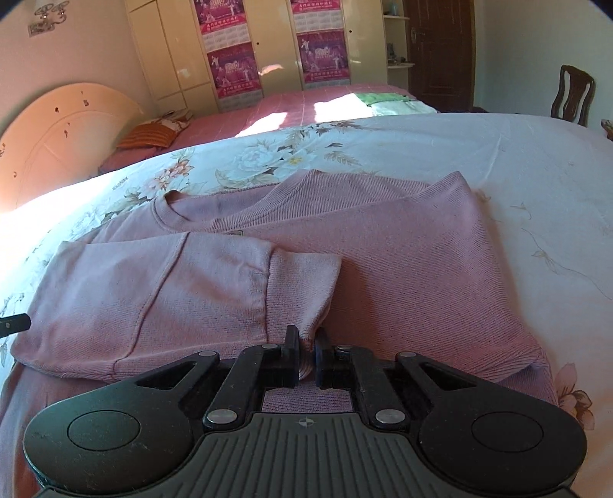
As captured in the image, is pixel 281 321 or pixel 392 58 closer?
pixel 281 321

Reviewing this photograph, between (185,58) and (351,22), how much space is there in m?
1.366

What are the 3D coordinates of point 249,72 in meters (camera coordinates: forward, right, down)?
(1.914, -0.458, -1.550)

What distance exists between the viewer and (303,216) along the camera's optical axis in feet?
0.829

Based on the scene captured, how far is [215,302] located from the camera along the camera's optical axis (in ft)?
0.615

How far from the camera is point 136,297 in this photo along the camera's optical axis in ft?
0.666

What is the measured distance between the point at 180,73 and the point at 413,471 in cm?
264.1

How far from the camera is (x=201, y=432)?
5.3cm

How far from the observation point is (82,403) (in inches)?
1.89

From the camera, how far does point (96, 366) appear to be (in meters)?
0.157

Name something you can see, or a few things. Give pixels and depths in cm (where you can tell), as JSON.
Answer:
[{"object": "floral bedsheet", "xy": [517, 161], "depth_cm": 27.8}, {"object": "pink knit sweater", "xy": [383, 245], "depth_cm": 21.0}, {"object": "wooden chair", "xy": [573, 96]}, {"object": "sleeve", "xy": [299, 276], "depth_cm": 19.1}, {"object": "pink cover", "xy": [299, 104], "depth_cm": 140.3}]

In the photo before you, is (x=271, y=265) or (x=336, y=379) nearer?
(x=336, y=379)

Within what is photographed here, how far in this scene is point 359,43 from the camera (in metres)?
1.777

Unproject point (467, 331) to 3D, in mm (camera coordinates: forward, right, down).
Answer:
(146, 94, 39)

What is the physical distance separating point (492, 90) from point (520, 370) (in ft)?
10.825

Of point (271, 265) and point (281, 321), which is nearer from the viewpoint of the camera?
point (281, 321)

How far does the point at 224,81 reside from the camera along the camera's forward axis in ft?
6.366

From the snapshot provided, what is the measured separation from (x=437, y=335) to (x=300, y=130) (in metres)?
0.354
